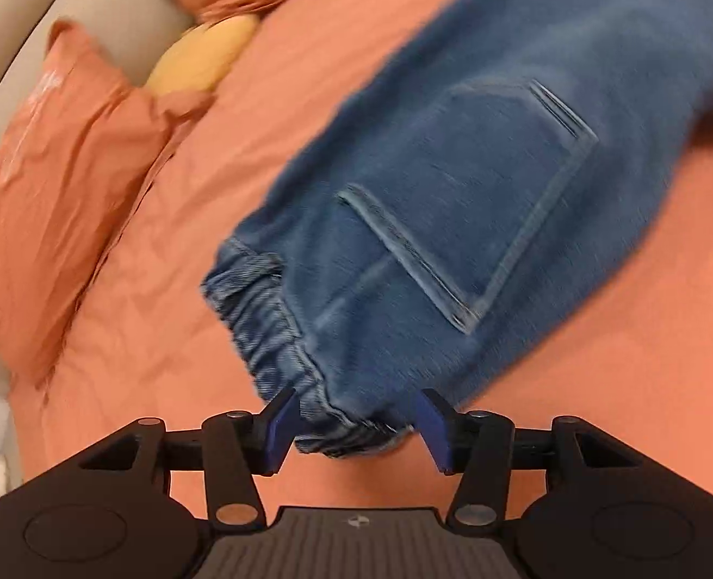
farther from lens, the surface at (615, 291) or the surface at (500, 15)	surface at (500, 15)
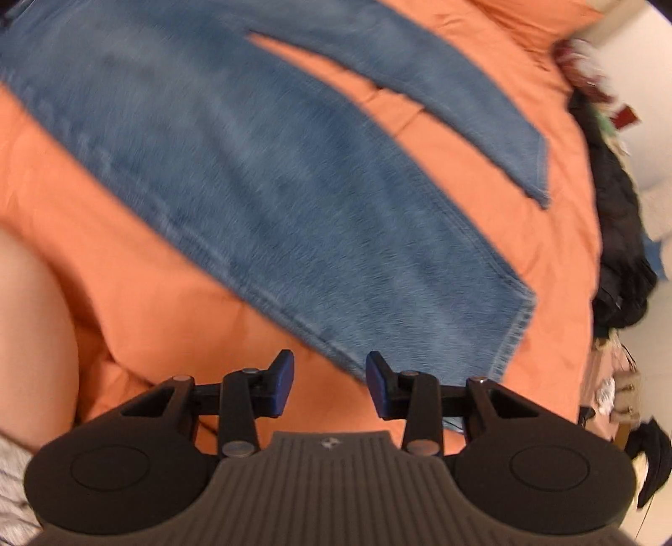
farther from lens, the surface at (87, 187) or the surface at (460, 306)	surface at (460, 306)
